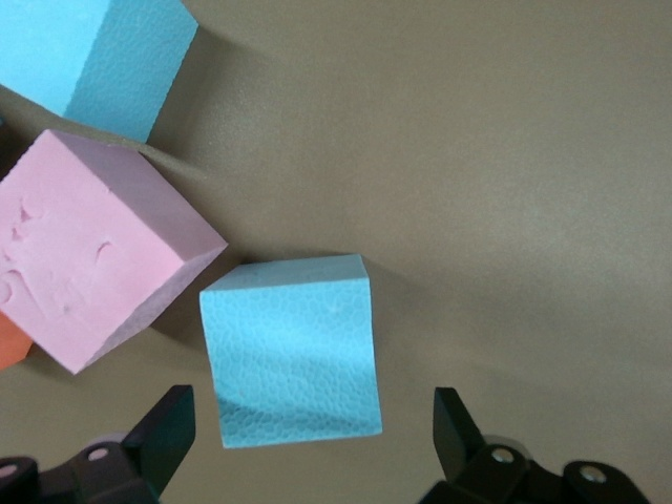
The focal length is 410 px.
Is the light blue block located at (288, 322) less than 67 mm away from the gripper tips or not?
yes
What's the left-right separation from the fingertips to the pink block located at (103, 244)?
71 mm to the left
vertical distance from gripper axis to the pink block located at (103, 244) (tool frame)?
68 mm up
